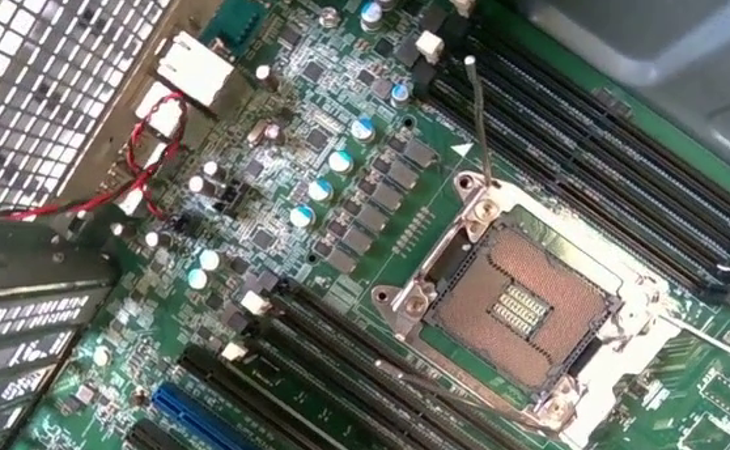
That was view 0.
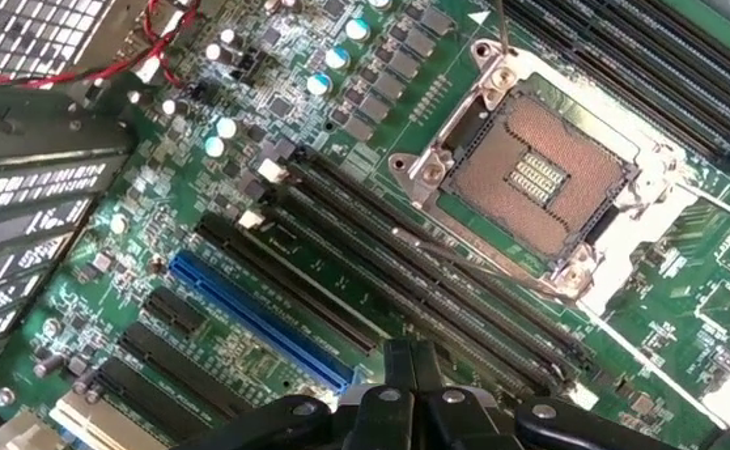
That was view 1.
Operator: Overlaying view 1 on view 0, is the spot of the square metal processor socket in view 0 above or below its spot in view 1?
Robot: below
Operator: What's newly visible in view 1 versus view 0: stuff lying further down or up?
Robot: down
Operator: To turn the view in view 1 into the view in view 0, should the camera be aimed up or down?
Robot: up
